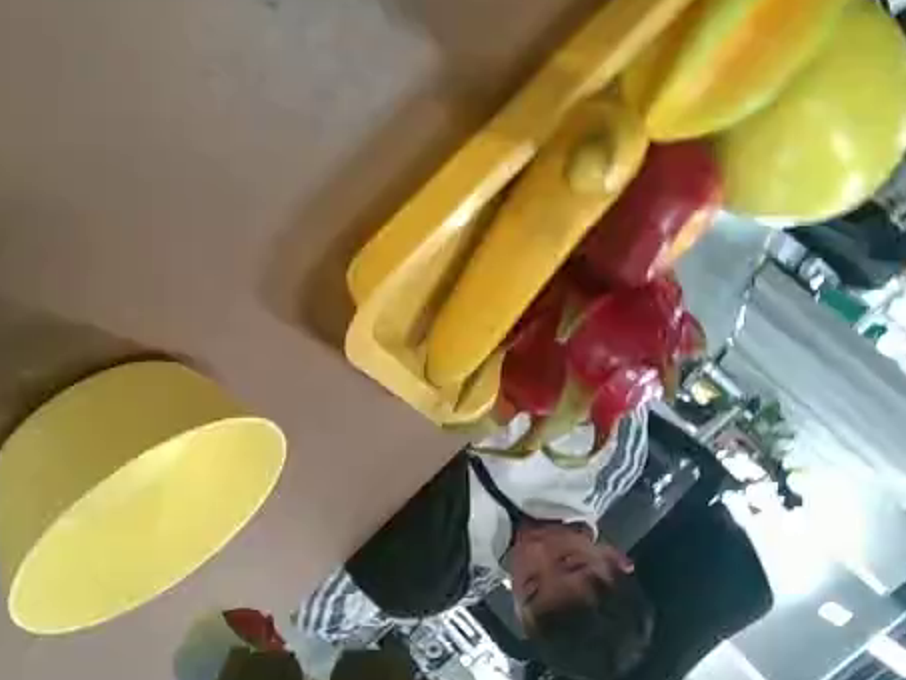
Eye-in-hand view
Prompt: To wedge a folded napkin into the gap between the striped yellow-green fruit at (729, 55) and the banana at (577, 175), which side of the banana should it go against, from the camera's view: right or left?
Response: Right

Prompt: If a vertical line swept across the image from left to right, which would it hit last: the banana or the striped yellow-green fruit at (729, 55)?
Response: The striped yellow-green fruit

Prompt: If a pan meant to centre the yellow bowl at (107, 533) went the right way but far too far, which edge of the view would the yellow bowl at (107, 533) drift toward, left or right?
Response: Right

